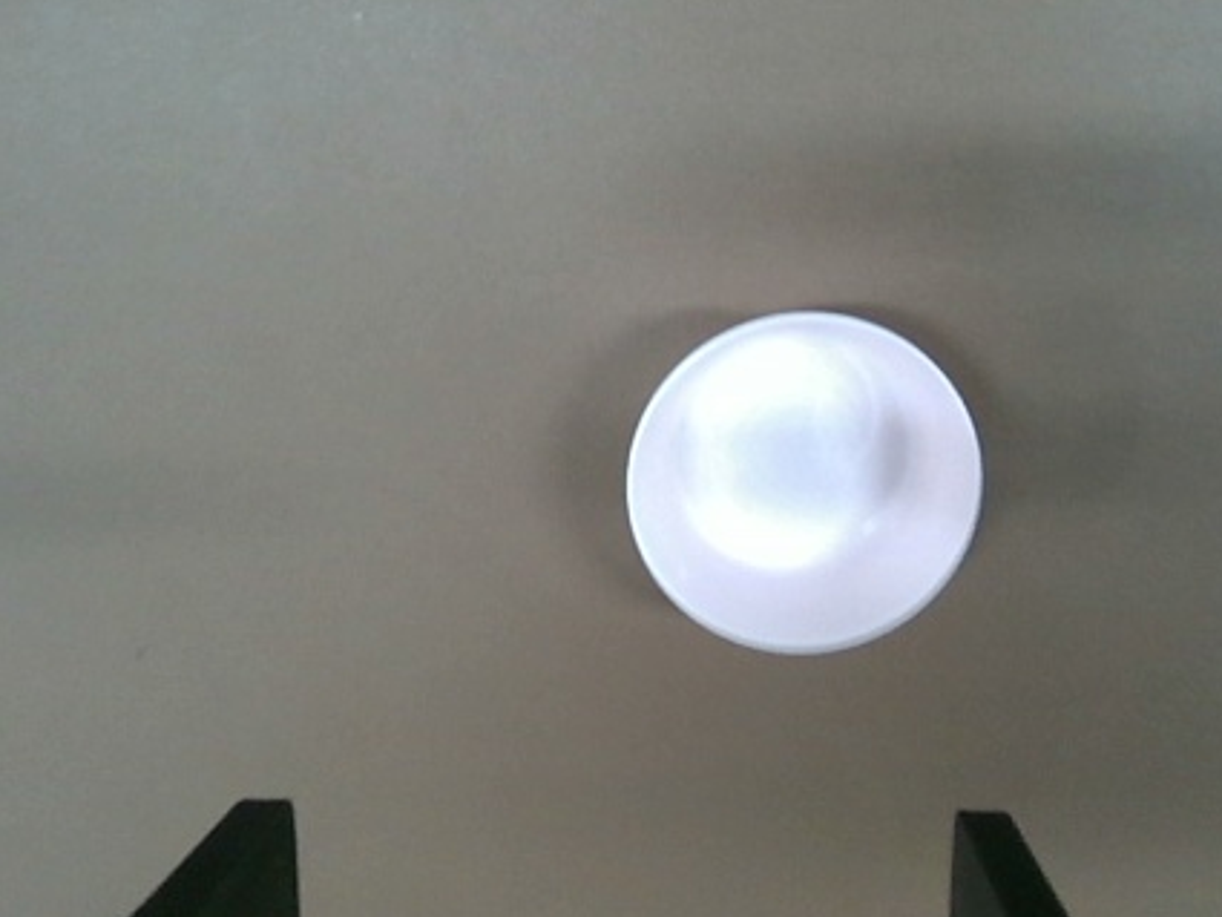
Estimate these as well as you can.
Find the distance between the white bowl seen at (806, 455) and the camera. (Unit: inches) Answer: 15.9
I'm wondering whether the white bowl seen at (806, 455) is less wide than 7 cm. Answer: No.
